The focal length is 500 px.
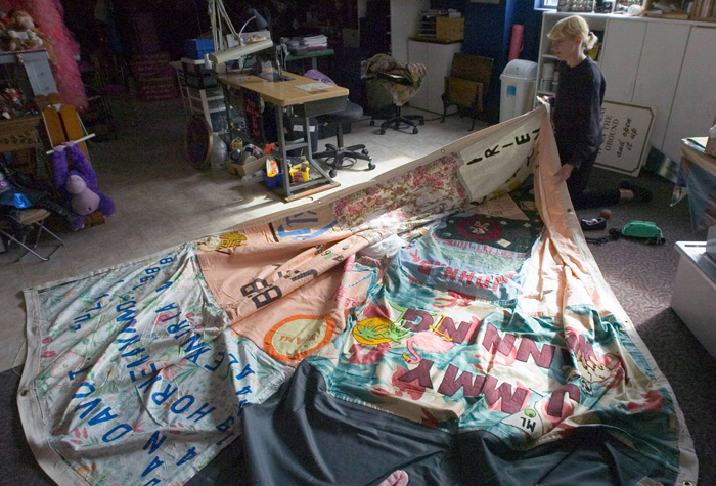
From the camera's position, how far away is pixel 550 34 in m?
2.95

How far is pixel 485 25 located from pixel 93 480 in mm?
5477

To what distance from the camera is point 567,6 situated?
454 centimetres

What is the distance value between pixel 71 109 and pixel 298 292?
2.21 m

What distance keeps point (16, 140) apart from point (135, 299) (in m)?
1.55

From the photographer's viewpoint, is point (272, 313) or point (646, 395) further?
point (272, 313)

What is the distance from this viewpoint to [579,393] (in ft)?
6.08

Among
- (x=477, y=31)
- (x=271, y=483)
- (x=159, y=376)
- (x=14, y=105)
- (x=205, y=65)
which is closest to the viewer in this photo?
(x=271, y=483)

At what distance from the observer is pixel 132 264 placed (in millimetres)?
2982

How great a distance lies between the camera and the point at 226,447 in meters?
1.78

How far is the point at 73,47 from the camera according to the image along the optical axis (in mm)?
4434

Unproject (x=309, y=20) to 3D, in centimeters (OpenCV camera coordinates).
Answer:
(-69, -315, 704)

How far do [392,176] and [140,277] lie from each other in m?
1.62

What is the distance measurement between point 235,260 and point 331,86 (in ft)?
5.56

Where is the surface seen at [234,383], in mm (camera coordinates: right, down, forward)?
(-491, 559, 1978)

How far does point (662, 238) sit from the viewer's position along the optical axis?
10.1 feet

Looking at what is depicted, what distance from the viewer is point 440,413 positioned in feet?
5.92

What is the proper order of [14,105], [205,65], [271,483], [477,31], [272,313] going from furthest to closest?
[477,31] → [205,65] → [14,105] → [272,313] → [271,483]

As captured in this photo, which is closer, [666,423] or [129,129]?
[666,423]

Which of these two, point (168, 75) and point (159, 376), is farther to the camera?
point (168, 75)

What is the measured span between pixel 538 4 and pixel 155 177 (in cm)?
421

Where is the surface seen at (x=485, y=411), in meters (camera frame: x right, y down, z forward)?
(0.46, 0.61, 1.81)

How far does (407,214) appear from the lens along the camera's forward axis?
10.4 feet
